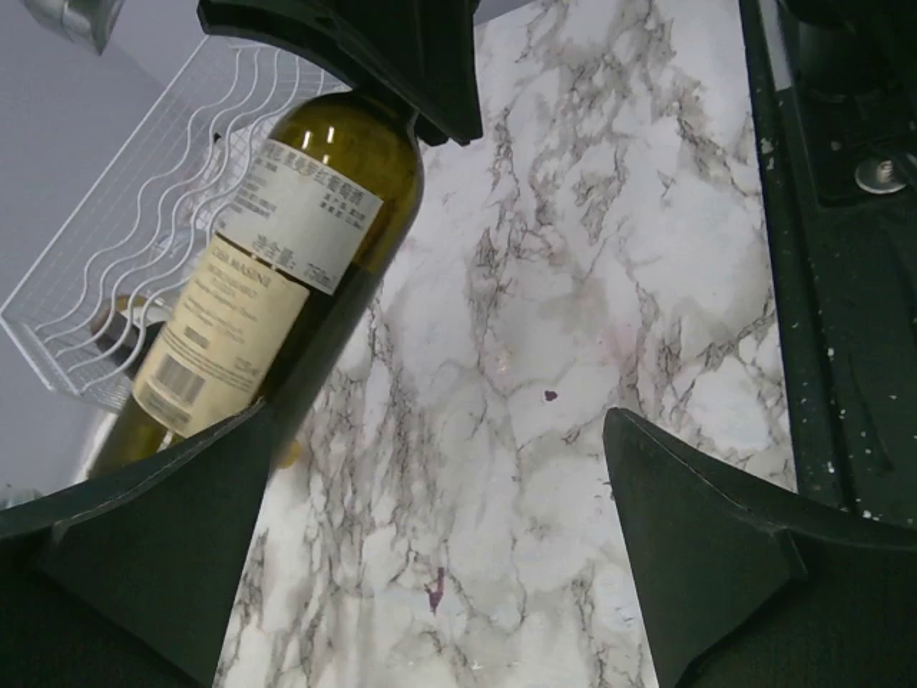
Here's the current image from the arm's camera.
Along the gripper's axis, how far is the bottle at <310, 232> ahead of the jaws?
Approx. 4.0 in.

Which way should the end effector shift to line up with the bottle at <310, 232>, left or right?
Left.

